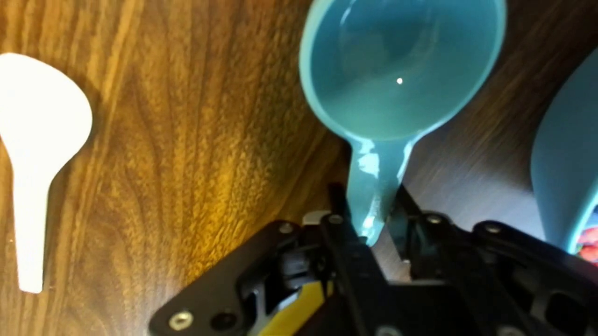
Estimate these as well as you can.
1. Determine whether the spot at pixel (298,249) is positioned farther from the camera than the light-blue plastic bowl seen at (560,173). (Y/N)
N
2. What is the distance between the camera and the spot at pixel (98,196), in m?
0.172 m
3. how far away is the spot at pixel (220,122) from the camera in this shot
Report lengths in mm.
155 mm
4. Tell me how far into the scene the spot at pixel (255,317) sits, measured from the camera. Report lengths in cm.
9.9 cm
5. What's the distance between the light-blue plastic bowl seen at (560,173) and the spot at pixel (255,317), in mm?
133 mm
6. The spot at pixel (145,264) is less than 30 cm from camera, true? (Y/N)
Y
